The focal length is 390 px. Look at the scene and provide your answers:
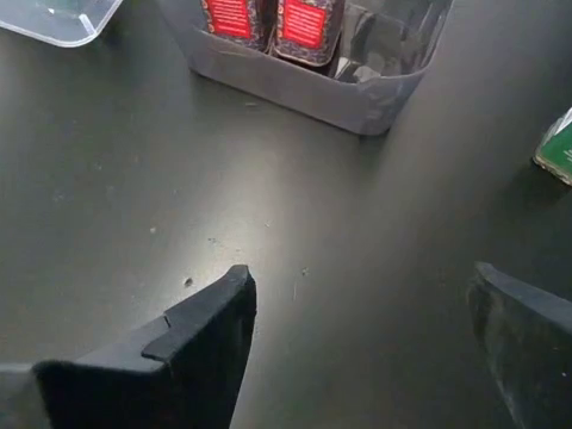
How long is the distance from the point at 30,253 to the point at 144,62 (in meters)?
0.169

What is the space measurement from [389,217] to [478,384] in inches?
5.07

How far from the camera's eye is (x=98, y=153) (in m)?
0.302

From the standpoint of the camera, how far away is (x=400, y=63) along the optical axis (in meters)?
0.325

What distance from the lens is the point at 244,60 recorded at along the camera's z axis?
278 mm

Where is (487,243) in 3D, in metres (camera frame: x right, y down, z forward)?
(0.152, 0.022, 0.275)

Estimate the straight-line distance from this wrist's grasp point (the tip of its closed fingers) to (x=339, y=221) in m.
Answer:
0.176

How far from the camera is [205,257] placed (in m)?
0.274

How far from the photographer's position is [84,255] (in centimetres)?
27.6

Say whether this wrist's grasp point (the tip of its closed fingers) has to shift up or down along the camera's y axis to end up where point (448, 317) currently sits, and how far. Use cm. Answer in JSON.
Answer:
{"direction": "down", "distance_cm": 5.2}

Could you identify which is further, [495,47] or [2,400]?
[495,47]

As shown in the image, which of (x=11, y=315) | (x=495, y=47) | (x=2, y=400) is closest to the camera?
(x=2, y=400)

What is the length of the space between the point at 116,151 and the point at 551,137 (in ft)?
1.085

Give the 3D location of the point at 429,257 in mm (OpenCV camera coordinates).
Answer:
(105, 32, 272)

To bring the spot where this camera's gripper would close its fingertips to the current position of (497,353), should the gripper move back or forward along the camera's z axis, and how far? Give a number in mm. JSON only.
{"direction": "back", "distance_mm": 23}

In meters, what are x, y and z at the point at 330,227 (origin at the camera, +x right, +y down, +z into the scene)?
(0.033, 0.009, 0.281)

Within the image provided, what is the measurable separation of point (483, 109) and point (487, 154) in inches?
1.73

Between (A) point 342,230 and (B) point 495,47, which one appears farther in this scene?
(B) point 495,47

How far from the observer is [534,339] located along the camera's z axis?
71 mm

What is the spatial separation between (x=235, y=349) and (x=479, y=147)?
11.32 inches

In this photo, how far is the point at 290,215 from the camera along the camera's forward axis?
28.4 cm

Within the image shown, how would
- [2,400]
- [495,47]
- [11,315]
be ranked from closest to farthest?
[2,400] < [11,315] < [495,47]

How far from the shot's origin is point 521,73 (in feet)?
1.074

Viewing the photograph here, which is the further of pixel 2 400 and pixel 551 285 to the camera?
pixel 551 285

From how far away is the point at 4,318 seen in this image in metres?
0.263

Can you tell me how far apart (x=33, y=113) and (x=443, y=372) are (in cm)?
35.4

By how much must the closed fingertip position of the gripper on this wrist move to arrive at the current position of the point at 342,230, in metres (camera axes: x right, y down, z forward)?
(0.021, -0.008, 0.172)
